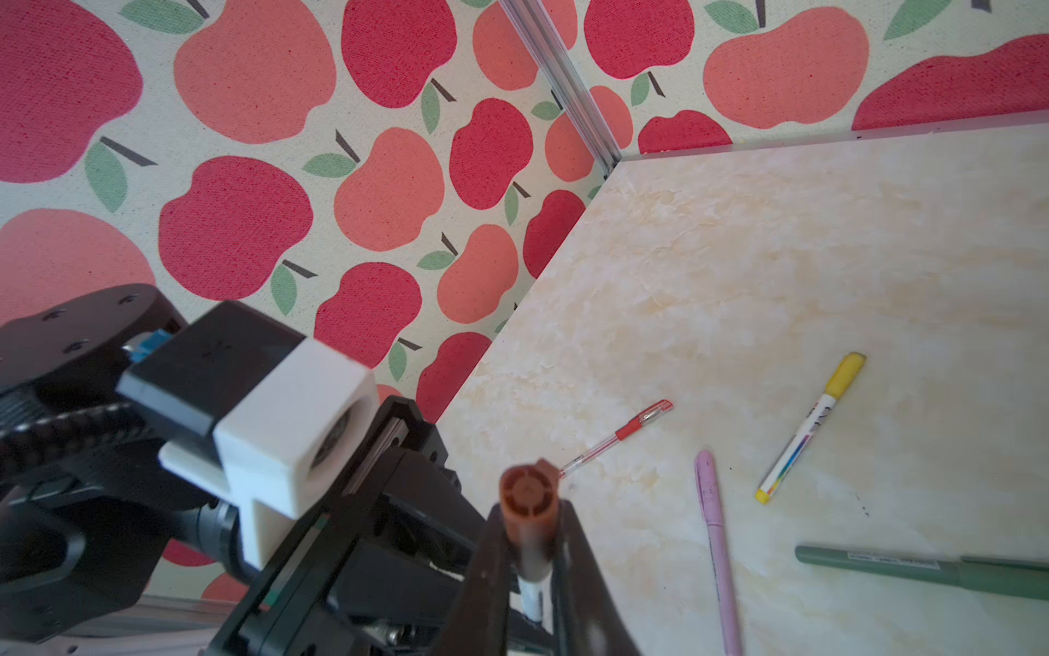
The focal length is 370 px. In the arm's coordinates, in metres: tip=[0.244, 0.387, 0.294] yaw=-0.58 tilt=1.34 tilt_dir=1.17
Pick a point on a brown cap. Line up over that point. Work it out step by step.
Brown cap: pixel (530, 502)
Spot straight below the gripper: (780, 646)
Gap right in the image ≈ 0.016 m, after correcting for the viewing angle (in raw pixels, the point is left of the landing spot)
Gap up in the image ≈ -0.006 m, after correcting for the viewing angle (in raw pixels, the point is above the landing spot)
Image right, in the arm's axes = (cos(yaw), sin(yaw)) = (cos(-0.58), sin(-0.58)) = (0.836, -0.548)
Image up, in the arm's axes = (-sin(yaw), cos(yaw)) = (0.548, 0.836)
Move = gap right × image right + gap up × image up = 0.016 × (0.836, -0.548) + (-0.006) × (0.548, 0.836) = (0.010, -0.014) m
New position = tip + move = (0.244, 0.387) + (0.010, -0.014) = (0.254, 0.373) m
Distance to move = √(0.010² + (-0.014)²) = 0.017 m
Lined up already (within 0.02 m)? 0.017 < 0.02, so yes
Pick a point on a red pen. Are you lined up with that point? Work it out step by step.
Red pen: pixel (664, 406)
Spot straight below the gripper: (780, 646)
Gap right in the image ≈ -0.025 m
Gap up in the image ≈ 0.184 m
Image right, in the arm's axes = (cos(yaw), sin(yaw)) = (cos(-0.58), sin(-0.58)) = (0.836, -0.548)
Image up, in the arm's axes = (-sin(yaw), cos(yaw)) = (0.548, 0.836)
Move = gap right × image right + gap up × image up = -0.025 × (0.836, -0.548) + 0.184 × (0.548, 0.836) = (0.080, 0.168) m
New position = tip + move = (0.244, 0.387) + (0.080, 0.168) = (0.324, 0.555) m
Distance to move = √(0.080² + 0.168²) = 0.186 m
Lined up (within 0.02 m)? 0.186 ≥ 0.02, so no
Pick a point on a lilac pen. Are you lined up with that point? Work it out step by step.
Lilac pen: pixel (705, 461)
Spot straight below the gripper: (780, 646)
Gap right in the image ≈ -0.004 m
Gap up in the image ≈ 0.119 m
Image right, in the arm's axes = (cos(yaw), sin(yaw)) = (cos(-0.58), sin(-0.58)) = (0.836, -0.548)
Image up, in the arm's axes = (-sin(yaw), cos(yaw)) = (0.548, 0.836)
Move = gap right × image right + gap up × image up = -0.004 × (0.836, -0.548) + 0.119 × (0.548, 0.836) = (0.062, 0.102) m
New position = tip + move = (0.244, 0.387) + (0.062, 0.102) = (0.306, 0.489) m
Distance to move = √(0.062² + 0.102²) = 0.119 m
Lined up (within 0.02 m)? 0.119 ≥ 0.02, so no
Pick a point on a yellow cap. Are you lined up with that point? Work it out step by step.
Yellow cap: pixel (854, 361)
Spot straight below the gripper: (780, 646)
Gap right in the image ≈ 0.135 m
Gap up in the image ≈ 0.158 m
Image right, in the arm's axes = (cos(yaw), sin(yaw)) = (cos(-0.58), sin(-0.58)) = (0.836, -0.548)
Image up, in the arm's axes = (-sin(yaw), cos(yaw)) = (0.548, 0.836)
Move = gap right × image right + gap up × image up = 0.135 × (0.836, -0.548) + 0.158 × (0.548, 0.836) = (0.199, 0.058) m
New position = tip + move = (0.244, 0.387) + (0.199, 0.058) = (0.443, 0.445) m
Distance to move = √(0.199² + 0.058²) = 0.207 m
Lined up (within 0.02 m)? 0.207 ≥ 0.02, so no
